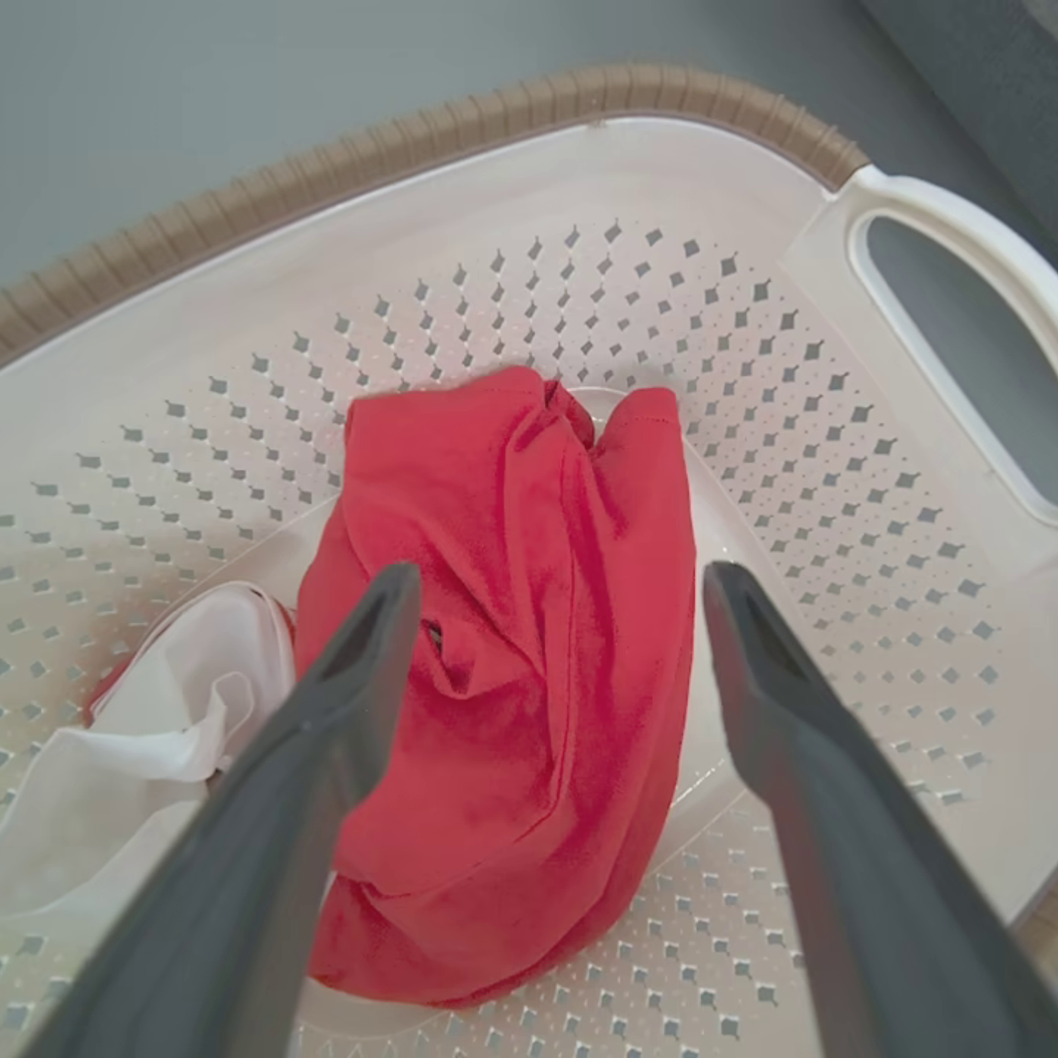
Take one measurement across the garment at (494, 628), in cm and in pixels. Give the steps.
Actual size ≈ 21.1 cm
Opposite edges: (465, 1004), (515, 368)
Size in pixels = √((515 - 465)² + (1004 - 368)²) = 638 px
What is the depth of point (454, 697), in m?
0.21
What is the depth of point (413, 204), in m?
0.19
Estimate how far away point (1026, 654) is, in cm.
19.4
